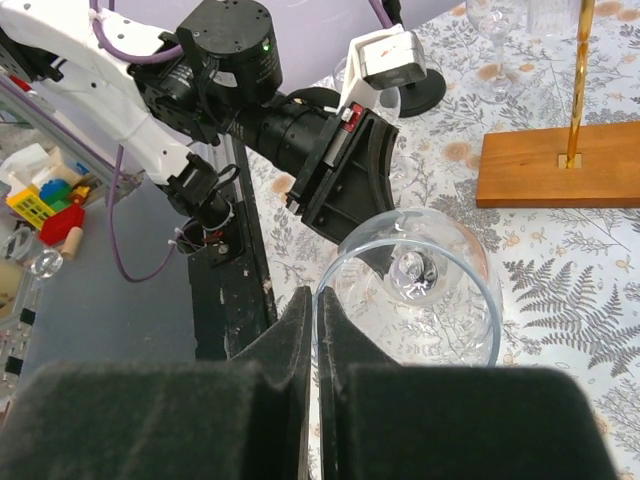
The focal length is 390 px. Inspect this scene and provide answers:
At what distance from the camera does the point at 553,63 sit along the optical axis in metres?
0.613

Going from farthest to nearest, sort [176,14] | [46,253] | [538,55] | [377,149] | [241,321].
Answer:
[46,253]
[176,14]
[538,55]
[241,321]
[377,149]

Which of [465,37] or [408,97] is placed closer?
[408,97]

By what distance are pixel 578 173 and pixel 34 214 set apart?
1097mm

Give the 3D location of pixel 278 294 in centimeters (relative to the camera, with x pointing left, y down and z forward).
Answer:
(6.1, 7.3, 57.8)

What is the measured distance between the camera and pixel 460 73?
2.244 feet

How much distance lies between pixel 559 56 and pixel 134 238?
0.836 meters

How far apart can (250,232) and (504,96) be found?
466 mm

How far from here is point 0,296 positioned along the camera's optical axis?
2.787 feet

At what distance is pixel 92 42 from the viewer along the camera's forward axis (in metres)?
0.358

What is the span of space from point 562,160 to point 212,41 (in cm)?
44.2

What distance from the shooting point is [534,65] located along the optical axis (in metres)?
0.625

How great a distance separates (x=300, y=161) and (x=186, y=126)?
0.403 ft

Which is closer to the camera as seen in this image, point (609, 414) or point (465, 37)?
point (609, 414)

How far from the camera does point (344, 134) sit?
0.293 m

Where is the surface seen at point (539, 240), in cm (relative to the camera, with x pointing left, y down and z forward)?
(-26.2, -0.5, 46.7)

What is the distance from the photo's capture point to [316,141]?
11.68 inches

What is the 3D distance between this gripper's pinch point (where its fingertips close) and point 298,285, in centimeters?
42.6

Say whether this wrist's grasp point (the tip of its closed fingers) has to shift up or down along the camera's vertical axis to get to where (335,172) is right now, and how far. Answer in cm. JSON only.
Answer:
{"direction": "up", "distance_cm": 7.4}

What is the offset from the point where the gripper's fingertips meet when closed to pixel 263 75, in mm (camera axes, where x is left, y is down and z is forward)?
(40, -141, 133)

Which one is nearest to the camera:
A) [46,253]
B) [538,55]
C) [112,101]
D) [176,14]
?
[112,101]

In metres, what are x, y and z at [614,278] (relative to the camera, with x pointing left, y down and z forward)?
(-0.312, 0.036, 0.412)

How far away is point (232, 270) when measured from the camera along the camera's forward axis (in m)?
0.643

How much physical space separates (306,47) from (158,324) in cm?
62.7

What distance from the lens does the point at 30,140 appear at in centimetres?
95.8

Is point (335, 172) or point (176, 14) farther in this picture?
point (176, 14)

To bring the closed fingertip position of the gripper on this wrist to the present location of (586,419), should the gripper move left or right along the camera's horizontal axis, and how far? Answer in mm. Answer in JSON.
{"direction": "right", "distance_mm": 23}
